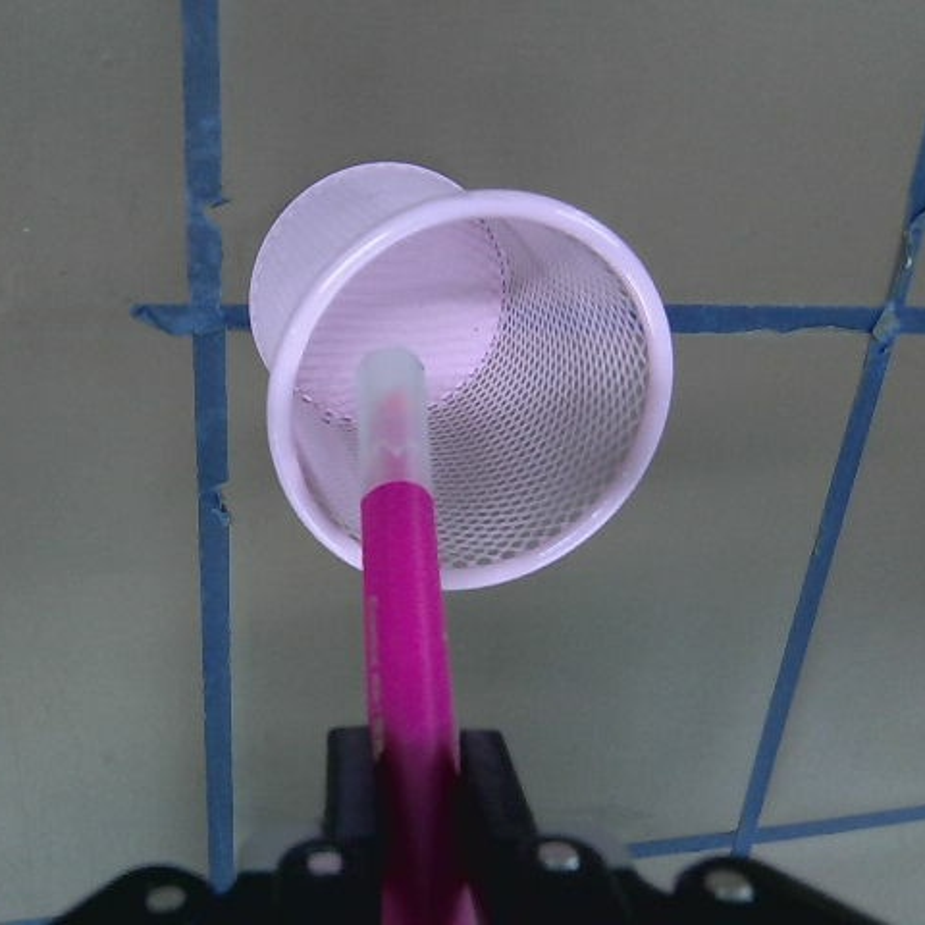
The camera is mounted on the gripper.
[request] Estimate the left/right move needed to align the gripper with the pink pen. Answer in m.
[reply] From here, 0.001 m left.
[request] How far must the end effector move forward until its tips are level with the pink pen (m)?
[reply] About 0.008 m, forward only.
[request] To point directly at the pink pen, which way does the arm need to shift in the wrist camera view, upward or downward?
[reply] Up.
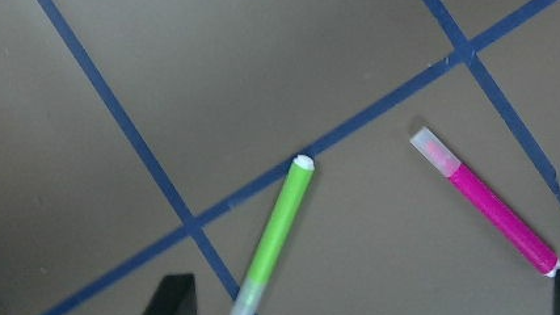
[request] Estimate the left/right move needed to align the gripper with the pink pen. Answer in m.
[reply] From here, 0.074 m right.
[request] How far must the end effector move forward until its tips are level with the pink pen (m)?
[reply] About 0.255 m, forward only.
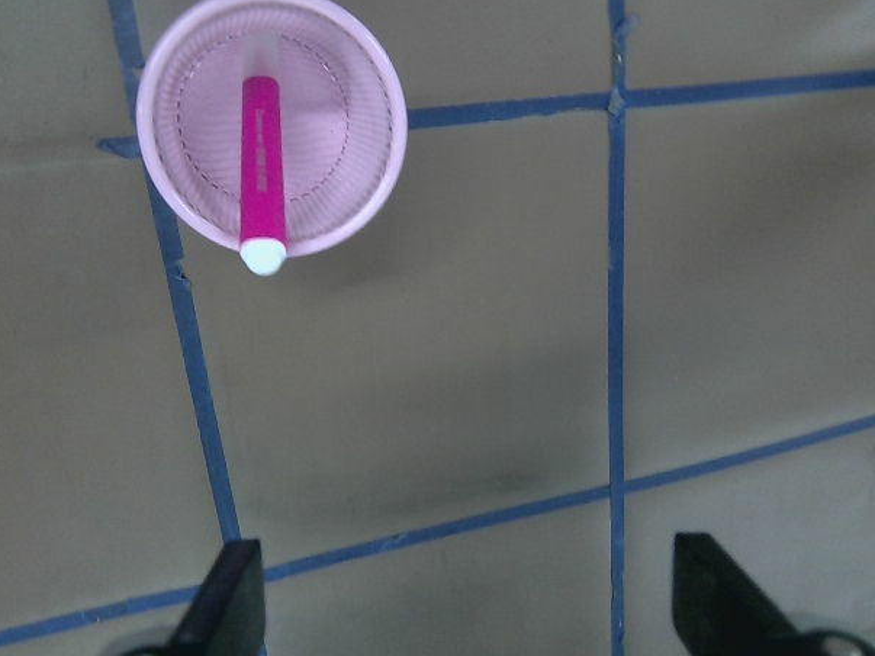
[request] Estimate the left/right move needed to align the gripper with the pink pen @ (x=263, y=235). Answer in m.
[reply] From here, 0.062 m left.
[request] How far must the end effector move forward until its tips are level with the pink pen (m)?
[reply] About 0.072 m, forward only.
